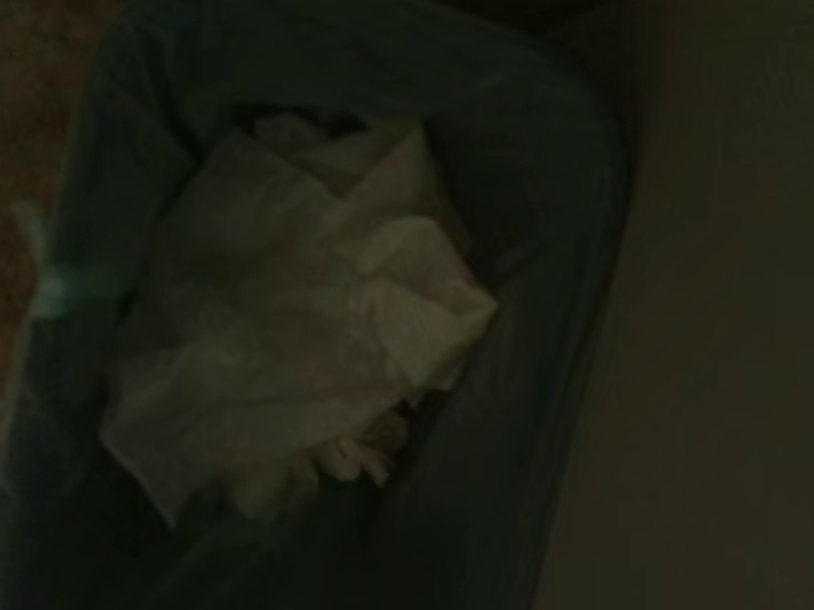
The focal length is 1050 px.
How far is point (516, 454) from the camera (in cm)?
55.9
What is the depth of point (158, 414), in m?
0.621
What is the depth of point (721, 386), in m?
0.425
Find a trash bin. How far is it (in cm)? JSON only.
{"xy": [376, 607], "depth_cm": 64.3}
